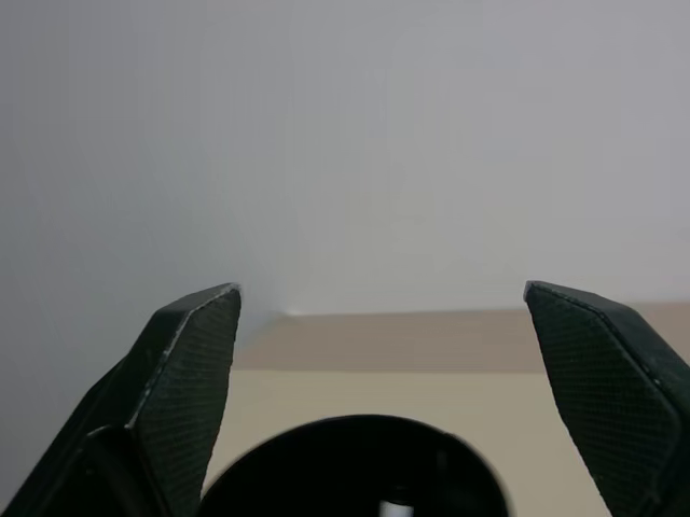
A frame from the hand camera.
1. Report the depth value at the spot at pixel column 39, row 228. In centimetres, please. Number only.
77.4
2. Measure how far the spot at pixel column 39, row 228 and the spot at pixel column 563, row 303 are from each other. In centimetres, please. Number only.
92.0
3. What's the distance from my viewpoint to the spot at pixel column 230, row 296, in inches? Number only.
3.7
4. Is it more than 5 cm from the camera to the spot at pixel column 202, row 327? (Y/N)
Y
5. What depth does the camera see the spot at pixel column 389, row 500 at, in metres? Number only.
0.251
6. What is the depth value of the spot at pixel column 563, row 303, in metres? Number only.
0.083
